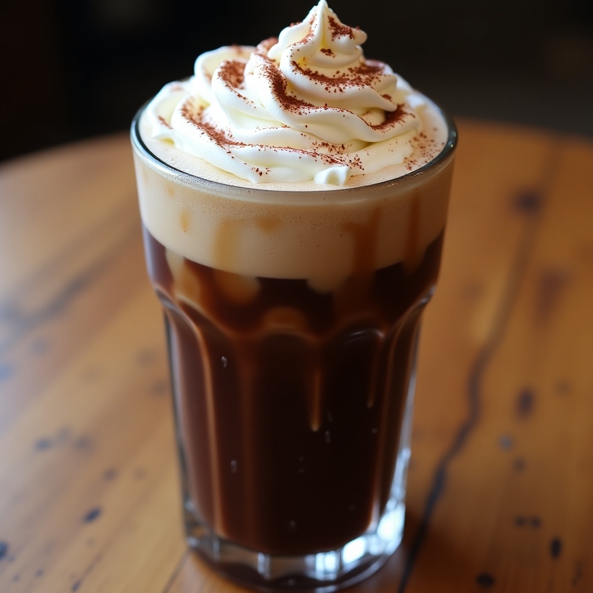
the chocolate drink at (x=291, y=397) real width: 8.1 cm
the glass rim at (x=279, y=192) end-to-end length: 8.2 cm
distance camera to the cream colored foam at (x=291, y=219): 30.2 cm
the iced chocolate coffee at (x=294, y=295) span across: 7.7 cm
